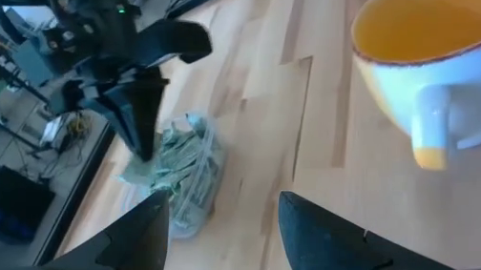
### how far left-right is the cup relative to the hand
right 5.4 inches

### By how much should the gripper move forward to bring its tips level with the cup?
4.6 inches

### How far up or down in the gripper frame must the TCP shift to be aligned with the cup?
up 2.5 inches

